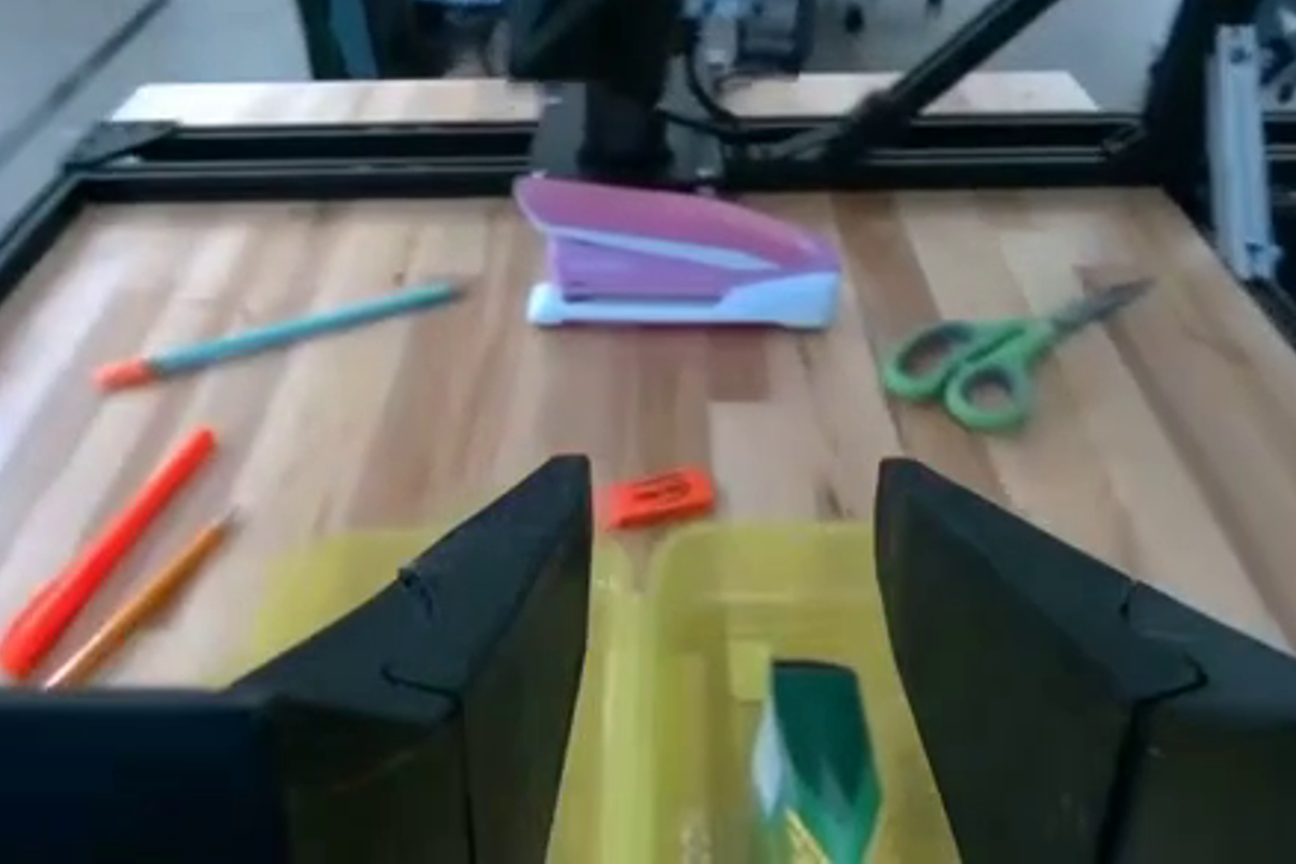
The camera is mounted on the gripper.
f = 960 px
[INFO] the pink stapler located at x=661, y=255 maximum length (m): 0.15
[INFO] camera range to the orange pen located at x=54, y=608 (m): 0.39
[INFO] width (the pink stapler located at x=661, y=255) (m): 0.07
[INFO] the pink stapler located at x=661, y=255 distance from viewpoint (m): 0.50
